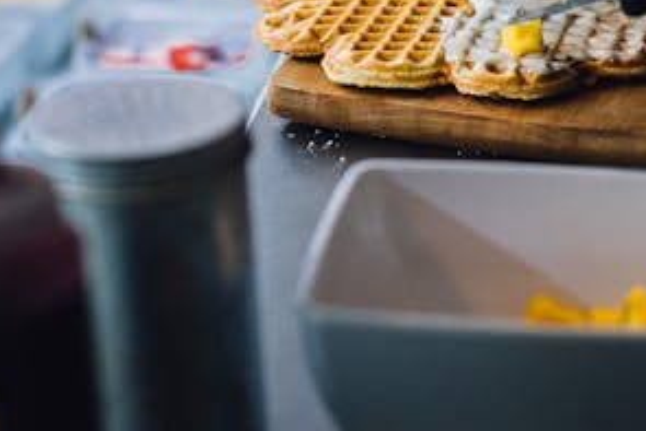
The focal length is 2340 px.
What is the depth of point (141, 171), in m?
0.86
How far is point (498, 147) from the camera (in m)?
1.22
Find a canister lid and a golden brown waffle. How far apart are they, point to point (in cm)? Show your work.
Canister lid: at (134, 134), depth ≈ 89.4 cm
Golden brown waffle: at (463, 33), depth ≈ 127.6 cm
Offset across the image ≈ 14.4 cm
Depth offset = 127.6 - 89.4 = 38.2 cm
Distance = sqrt(offset across the image^2 + depth offset^2) = sqrt(14.4^2 + 38.2^2) = 40.8 cm
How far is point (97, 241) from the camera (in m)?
0.87
